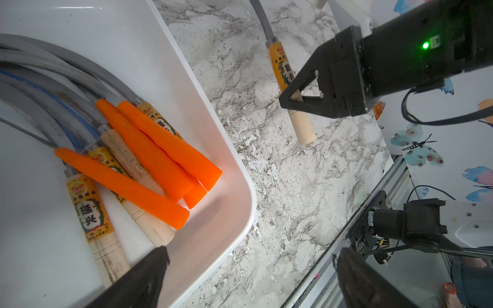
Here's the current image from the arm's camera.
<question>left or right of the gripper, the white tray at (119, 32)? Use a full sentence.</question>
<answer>Relative to my fingers, the white tray is on my left.</answer>
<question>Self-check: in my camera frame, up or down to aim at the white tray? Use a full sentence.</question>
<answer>For the fingers to point right at the white tray, the wrist-cam view says move up.</answer>
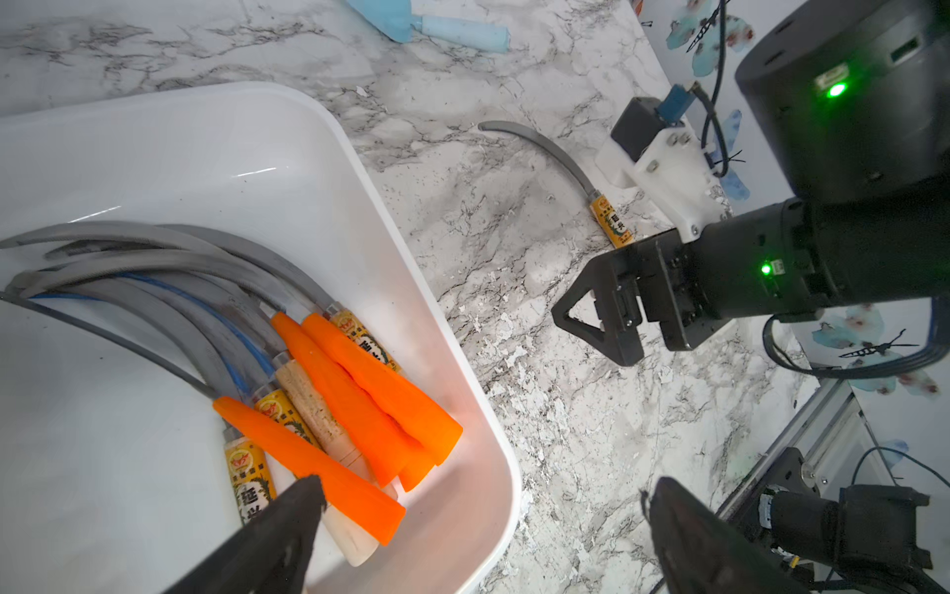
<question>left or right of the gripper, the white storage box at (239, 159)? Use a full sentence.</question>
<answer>Relative to my fingers, the white storage box is on my left.</answer>
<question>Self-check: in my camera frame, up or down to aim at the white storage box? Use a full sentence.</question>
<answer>For the fingers to point right at the white storage box, the wrist-cam view says move up.</answer>
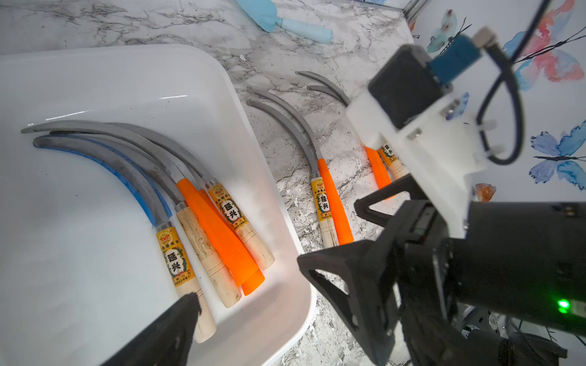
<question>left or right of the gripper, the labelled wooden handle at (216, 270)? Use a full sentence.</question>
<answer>Relative to my fingers, the labelled wooden handle at (216, 270) is on my left.</answer>
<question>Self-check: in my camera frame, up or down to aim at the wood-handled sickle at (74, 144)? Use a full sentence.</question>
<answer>For the fingers to point right at the wood-handled sickle at (74, 144), the wrist-cam view says move up.</answer>
